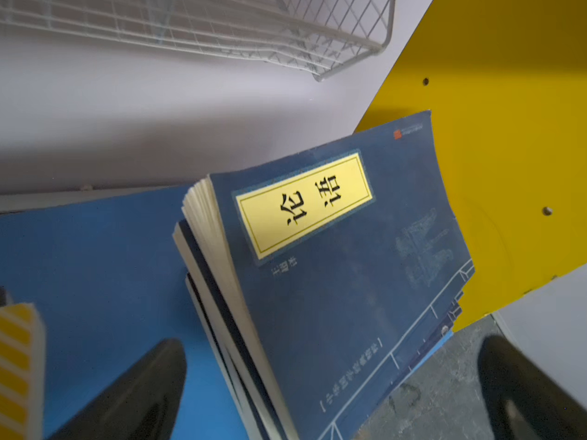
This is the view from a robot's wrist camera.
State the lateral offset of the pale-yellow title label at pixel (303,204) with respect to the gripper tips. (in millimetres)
10 to the left
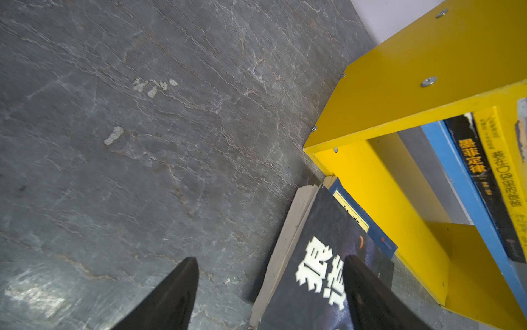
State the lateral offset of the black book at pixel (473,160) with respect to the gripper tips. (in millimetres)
174 to the right
